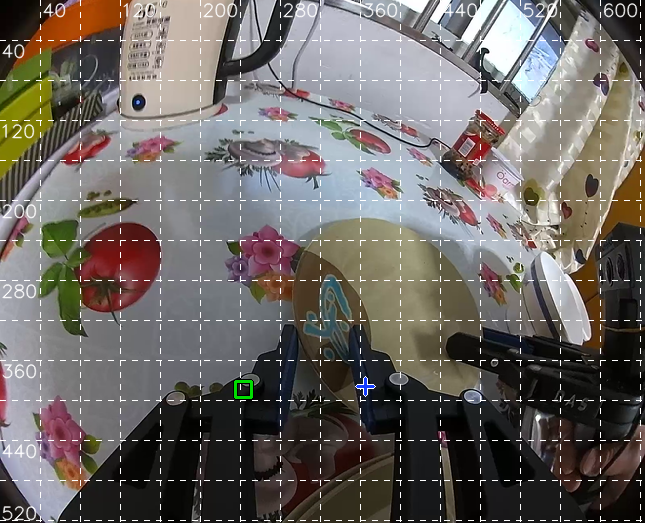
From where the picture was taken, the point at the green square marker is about 71 millimetres away.
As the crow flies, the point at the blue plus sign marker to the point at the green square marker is 40 millimetres.
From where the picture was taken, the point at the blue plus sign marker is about 77 millimetres away.
